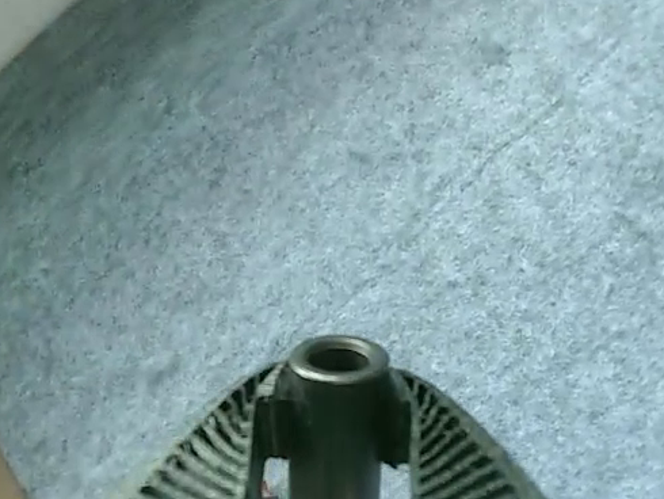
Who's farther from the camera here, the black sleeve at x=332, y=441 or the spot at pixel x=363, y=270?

the spot at pixel x=363, y=270

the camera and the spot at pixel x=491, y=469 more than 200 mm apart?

nope

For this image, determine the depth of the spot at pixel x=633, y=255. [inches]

8 in

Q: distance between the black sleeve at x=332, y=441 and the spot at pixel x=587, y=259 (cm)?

15 cm

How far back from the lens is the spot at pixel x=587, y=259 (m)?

0.22 m

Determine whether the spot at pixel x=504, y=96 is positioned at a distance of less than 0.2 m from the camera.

nope

